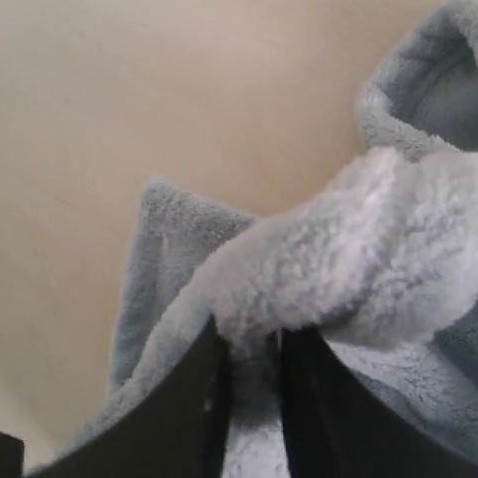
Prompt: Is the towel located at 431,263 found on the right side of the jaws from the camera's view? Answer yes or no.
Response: Yes.

